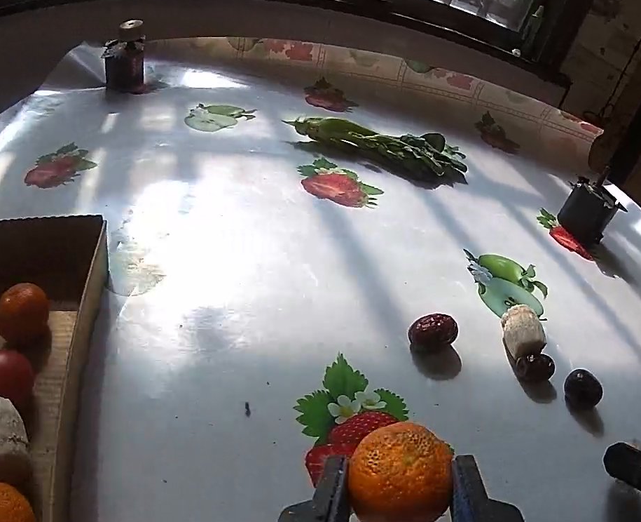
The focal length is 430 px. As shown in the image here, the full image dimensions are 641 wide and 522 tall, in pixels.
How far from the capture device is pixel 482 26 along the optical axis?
119.9cm

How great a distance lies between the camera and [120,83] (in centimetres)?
52.8

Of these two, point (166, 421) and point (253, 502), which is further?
point (166, 421)

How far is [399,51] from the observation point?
1165 millimetres

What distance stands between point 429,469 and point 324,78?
0.611 meters

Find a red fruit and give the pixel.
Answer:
[5, 375]

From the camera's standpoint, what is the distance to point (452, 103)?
62.8cm

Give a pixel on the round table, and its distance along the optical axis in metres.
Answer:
(262, 274), 0.272 metres

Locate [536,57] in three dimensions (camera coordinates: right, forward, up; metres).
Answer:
(0.650, 1.178, 0.709)

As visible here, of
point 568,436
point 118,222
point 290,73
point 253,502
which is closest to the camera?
point 253,502

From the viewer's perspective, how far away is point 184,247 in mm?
282

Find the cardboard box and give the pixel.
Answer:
(85, 332)

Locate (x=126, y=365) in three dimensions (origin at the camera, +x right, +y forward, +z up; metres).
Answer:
(-0.102, 0.203, -0.048)

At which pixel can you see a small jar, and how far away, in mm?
(125, 59), 505 mm

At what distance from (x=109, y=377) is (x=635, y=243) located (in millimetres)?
595

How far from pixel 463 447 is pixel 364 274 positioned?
0.441ft

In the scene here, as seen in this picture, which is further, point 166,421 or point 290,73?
point 290,73

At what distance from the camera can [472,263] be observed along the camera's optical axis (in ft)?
1.086

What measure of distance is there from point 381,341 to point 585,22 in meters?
1.451

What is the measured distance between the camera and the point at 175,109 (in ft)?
1.575

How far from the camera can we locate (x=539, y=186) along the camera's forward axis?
0.526m
